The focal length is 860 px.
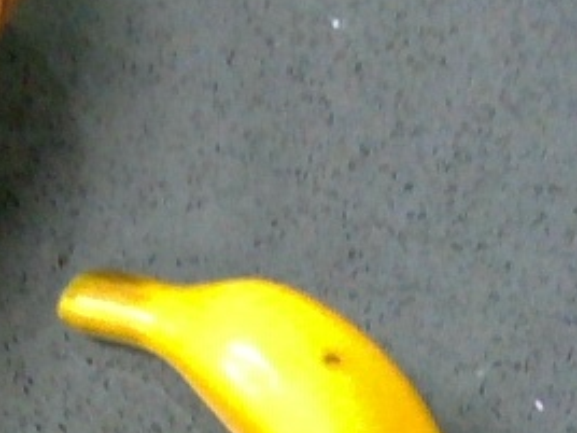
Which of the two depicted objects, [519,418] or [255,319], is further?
[519,418]

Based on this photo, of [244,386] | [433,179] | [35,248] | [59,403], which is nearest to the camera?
[244,386]

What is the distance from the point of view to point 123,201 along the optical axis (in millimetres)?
242

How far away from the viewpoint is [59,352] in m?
0.22

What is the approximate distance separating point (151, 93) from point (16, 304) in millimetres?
80

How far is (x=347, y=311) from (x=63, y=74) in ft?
0.38

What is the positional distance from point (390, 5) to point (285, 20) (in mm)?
36

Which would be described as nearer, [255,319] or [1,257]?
[255,319]

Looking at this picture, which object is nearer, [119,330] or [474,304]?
[119,330]

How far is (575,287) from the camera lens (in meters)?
0.24

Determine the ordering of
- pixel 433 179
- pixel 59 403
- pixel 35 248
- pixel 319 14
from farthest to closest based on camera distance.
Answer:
pixel 319 14, pixel 433 179, pixel 35 248, pixel 59 403

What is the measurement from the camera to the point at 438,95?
0.27m

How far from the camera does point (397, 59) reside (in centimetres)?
28.0

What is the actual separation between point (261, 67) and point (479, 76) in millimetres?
69

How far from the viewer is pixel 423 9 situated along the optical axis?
0.29 metres

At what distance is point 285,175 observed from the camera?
0.25 meters

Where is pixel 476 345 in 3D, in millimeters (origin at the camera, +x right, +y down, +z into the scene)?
(48, 34, 229)

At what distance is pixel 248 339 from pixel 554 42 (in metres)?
0.16

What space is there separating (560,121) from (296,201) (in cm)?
8.8

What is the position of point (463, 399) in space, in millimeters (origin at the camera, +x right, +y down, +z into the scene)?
(44, 46, 221)

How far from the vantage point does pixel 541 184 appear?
0.26m

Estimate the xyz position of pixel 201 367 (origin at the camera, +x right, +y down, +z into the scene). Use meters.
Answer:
(-0.020, 0.034, 0.192)

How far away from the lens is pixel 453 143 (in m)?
0.26
